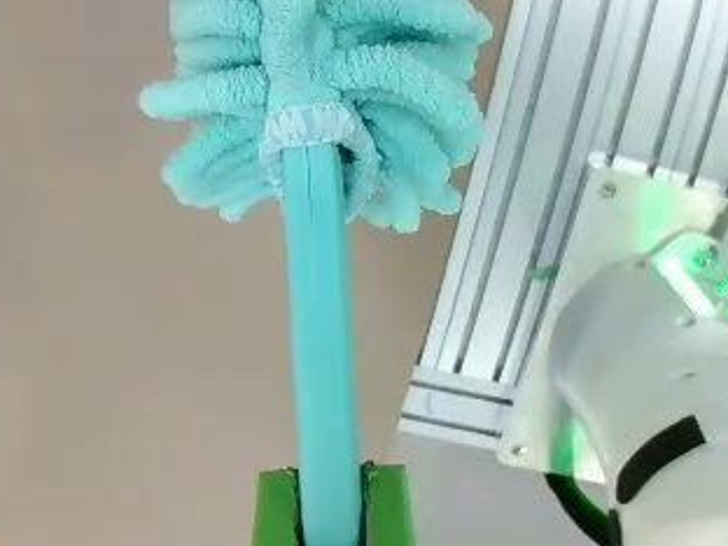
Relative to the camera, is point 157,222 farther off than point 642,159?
No
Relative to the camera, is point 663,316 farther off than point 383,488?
Yes
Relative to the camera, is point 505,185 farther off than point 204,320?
Yes
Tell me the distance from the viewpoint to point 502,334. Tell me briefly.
Approximately 0.60 m.
